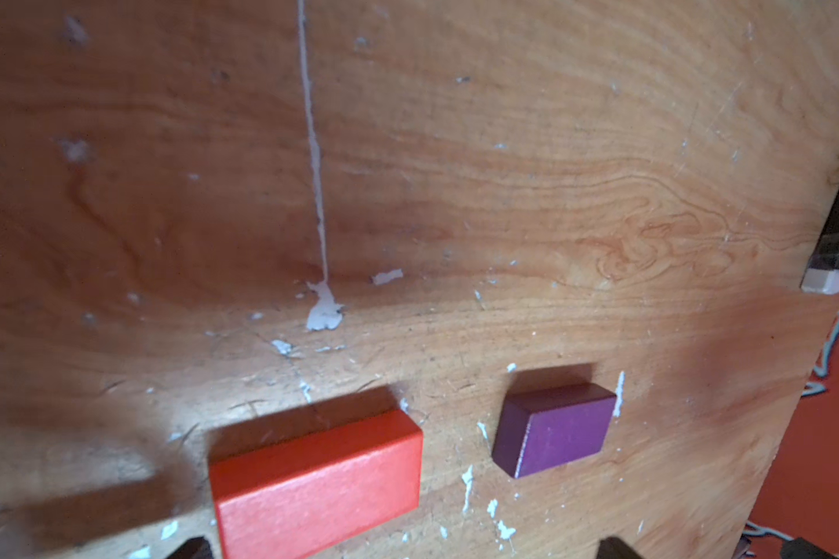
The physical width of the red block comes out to 3.2 centimeters.
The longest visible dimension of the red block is 5.9 centimeters.
